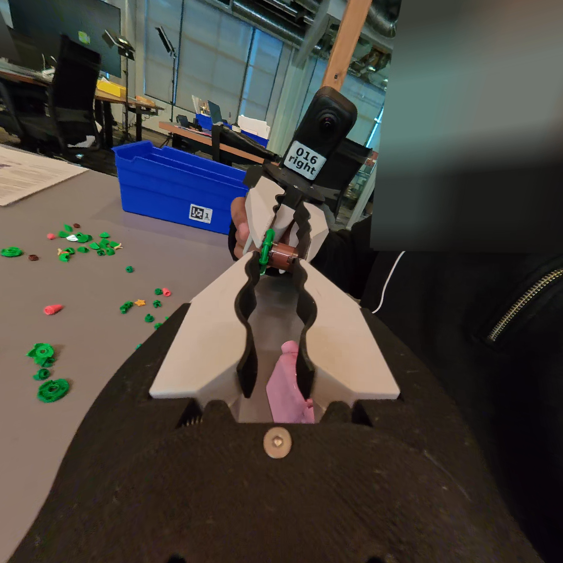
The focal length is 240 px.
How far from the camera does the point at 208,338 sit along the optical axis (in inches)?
3.13

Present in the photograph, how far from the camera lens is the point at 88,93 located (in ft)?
5.670

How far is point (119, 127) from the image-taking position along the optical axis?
4.318 meters

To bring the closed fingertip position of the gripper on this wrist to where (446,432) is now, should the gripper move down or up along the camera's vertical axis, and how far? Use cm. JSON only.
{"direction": "down", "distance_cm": 5.0}

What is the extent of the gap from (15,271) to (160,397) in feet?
0.998

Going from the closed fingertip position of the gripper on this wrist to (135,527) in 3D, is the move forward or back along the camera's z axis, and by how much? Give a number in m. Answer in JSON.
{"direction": "back", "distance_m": 0.113}

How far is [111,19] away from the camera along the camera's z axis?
13.140 feet

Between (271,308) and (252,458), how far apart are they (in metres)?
0.286

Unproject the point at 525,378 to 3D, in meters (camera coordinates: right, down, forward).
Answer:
(0.193, 0.077, 0.188)

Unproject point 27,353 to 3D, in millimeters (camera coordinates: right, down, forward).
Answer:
(-189, 54, 176)

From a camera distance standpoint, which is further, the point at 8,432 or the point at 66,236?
the point at 66,236

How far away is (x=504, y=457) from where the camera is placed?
18.5 centimetres

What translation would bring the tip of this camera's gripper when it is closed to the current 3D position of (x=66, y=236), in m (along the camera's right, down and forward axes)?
(-0.287, -0.045, 0.162)

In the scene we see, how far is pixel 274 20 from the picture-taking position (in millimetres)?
4466

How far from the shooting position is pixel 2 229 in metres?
0.290

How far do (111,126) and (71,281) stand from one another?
440.8cm

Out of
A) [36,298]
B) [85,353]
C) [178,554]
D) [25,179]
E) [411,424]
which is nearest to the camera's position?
[178,554]

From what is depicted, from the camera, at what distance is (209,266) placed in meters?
0.373

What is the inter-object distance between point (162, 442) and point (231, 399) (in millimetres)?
23

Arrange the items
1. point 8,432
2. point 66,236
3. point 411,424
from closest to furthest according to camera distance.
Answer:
point 411,424 < point 8,432 < point 66,236

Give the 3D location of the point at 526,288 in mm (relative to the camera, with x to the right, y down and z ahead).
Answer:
(208, 6, 200)

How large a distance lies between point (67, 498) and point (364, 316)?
0.090m

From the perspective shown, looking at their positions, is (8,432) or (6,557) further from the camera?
(8,432)

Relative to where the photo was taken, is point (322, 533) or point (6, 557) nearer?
point (322, 533)

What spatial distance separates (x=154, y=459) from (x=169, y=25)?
302.34 inches

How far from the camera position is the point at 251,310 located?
0.332 ft

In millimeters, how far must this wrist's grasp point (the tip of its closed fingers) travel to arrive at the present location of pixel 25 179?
536
